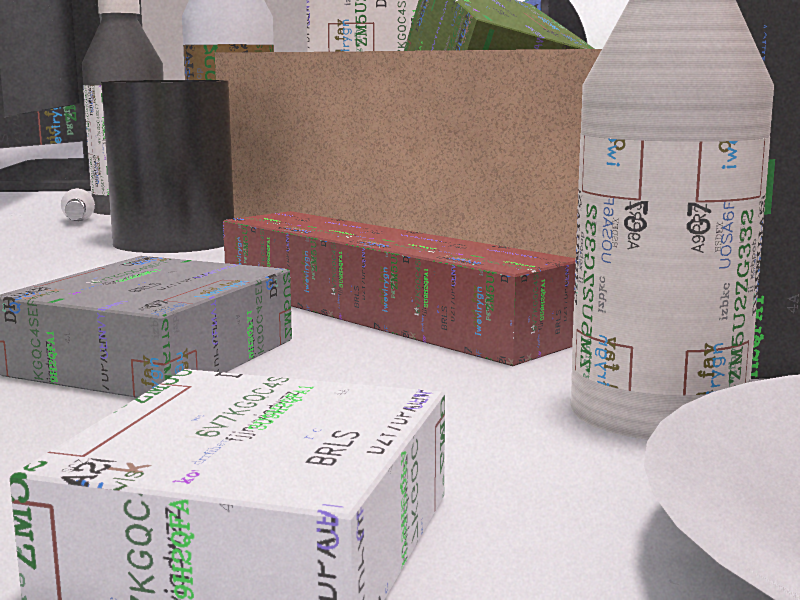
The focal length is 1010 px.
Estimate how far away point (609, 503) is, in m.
0.267
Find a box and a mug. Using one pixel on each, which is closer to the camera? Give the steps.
Box: pixel (416, 283), depth ~ 41.6 cm
Mug: pixel (168, 163), depth ~ 60.4 cm
Comparison: 41.6 < 60.4
Closer to the camera: box
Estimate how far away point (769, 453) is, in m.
0.267
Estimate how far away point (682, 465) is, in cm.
24.1
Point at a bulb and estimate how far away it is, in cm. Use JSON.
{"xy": [77, 204], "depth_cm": 71.1}
